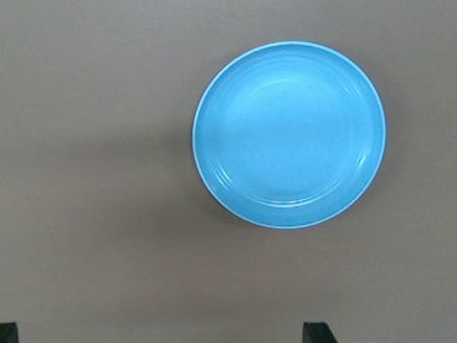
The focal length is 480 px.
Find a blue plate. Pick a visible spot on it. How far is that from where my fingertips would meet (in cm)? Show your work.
Where the fingertips would meet: pixel (162, 332), depth ~ 16.4 cm
Blue plate: pixel (289, 132), depth ~ 51.3 cm
Ahead = object depth - fingertip depth = 51.3 - 16.4 = 34.9 cm
Right of the fingertips ~ 11.4 cm
Down from the fingertips ~ -8.2 cm
Distance = sqrt(ahead**2 + right**2 + down**2) = sqrt(34.9**2 + 11.4**2 + (-8.2)**2) = 37.6 cm
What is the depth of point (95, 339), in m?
0.588
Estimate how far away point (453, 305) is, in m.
0.559
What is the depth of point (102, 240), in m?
0.555
